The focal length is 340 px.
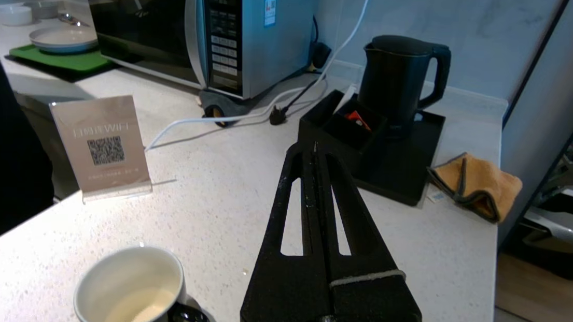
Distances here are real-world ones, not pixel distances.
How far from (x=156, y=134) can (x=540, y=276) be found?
170.5 centimetres

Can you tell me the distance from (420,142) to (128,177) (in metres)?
0.562

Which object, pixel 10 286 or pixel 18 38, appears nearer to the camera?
pixel 10 286

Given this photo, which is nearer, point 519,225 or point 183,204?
point 183,204

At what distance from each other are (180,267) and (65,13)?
5.137ft

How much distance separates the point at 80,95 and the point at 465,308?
880 mm

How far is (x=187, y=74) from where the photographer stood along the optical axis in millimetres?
800

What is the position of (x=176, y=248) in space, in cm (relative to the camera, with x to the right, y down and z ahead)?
(-14.5, 11.6, 44.0)

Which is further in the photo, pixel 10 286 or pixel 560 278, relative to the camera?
pixel 560 278

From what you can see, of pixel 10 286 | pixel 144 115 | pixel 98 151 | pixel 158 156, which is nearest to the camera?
pixel 10 286

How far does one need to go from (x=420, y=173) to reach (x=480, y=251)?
0.174 meters

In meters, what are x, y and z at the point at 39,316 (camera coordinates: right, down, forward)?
(-0.265, 0.168, 0.352)

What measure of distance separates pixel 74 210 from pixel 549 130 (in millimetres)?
1008

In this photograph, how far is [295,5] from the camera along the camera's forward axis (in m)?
0.814

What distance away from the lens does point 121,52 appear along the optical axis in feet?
2.893

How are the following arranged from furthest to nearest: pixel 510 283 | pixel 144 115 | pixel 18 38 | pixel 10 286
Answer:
pixel 510 283
pixel 18 38
pixel 144 115
pixel 10 286

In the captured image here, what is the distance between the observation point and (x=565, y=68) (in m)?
0.741

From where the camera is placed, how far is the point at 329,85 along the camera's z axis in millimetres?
932

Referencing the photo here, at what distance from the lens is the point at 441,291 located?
1.389 feet

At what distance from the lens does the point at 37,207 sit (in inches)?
23.68

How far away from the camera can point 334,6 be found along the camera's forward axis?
0.906 metres

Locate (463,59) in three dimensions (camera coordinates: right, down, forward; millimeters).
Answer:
(441, -253, 840)

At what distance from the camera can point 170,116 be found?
73.6 cm
